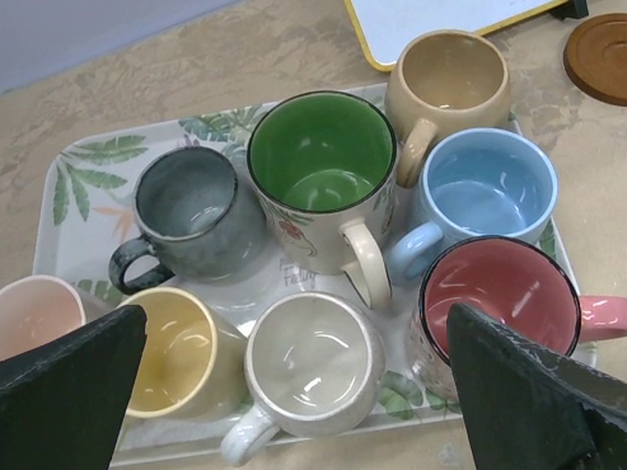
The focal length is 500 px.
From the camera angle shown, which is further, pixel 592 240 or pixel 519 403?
pixel 592 240

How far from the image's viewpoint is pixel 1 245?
479mm

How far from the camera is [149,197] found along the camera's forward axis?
38.1cm

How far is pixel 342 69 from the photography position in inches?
20.29

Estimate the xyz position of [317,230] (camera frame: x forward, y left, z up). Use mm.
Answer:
(334, -3, 3)

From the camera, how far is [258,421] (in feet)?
0.994

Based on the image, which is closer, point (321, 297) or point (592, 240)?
point (321, 297)

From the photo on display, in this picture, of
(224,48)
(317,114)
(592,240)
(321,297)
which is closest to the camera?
(321,297)

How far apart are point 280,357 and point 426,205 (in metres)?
0.153

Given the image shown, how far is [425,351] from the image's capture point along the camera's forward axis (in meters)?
0.291

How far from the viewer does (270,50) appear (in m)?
0.540

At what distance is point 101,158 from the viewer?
1.639 ft

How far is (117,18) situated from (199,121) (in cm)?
18.3

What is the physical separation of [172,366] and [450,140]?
0.271 m

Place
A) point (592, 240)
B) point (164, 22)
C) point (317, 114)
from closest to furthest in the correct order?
point (317, 114) < point (592, 240) < point (164, 22)

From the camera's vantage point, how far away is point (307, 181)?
1.395 feet

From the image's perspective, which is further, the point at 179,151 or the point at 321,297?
the point at 179,151

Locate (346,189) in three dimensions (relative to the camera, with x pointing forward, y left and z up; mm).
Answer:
(424, -28, 39)

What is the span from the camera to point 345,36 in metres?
0.535

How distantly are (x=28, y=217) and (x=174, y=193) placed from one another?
0.189 meters

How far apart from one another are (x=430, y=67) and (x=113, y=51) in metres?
0.372

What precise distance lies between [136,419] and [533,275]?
0.310m

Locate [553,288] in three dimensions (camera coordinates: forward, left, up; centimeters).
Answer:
(27.9, -13.7, -3.1)
